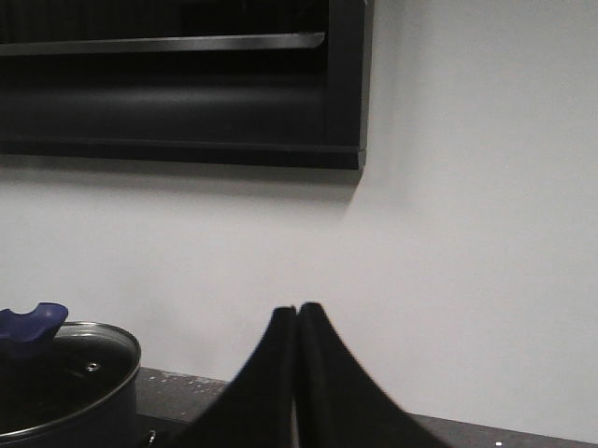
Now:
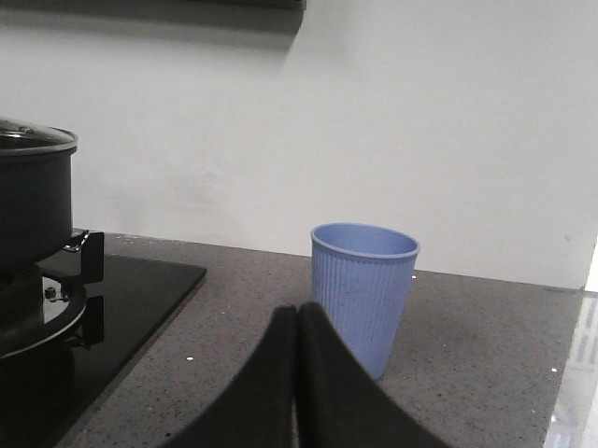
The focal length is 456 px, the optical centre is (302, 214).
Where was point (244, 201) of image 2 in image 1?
hidden
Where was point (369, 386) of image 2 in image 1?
on the gripper
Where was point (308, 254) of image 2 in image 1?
hidden
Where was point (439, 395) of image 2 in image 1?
out of view
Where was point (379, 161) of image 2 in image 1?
[453, 311]
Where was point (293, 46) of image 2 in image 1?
[355, 196]
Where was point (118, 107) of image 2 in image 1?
[189, 256]
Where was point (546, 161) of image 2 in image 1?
out of view
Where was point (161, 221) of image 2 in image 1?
[230, 364]
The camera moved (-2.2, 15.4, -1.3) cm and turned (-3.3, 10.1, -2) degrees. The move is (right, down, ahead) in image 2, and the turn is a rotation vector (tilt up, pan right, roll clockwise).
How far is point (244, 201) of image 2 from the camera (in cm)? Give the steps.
Same point in image 1: hidden, so can't triangulate
Depth by eye ~ 60.6 cm
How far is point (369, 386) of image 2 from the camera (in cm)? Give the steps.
Same point in image 1: it moves with the camera, so can't triangulate
Depth by eye ~ 7.6 cm
